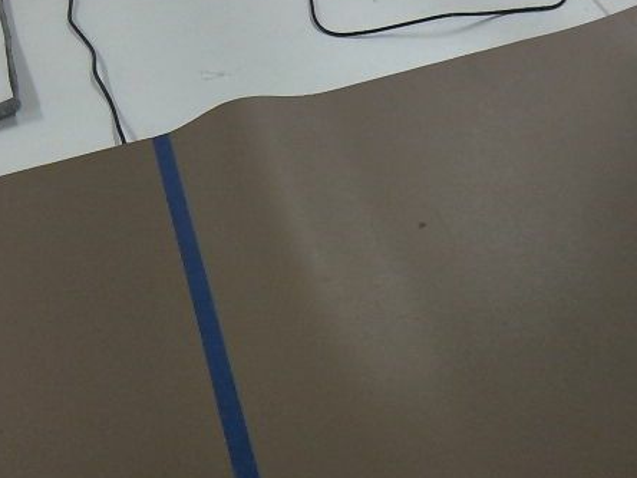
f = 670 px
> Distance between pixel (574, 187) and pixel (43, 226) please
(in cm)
29.0 centimetres.
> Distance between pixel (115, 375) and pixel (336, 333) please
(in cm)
10.5 centimetres.
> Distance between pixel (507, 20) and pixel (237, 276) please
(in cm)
41.1 centimetres.
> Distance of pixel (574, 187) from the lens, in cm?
36.1 centimetres.
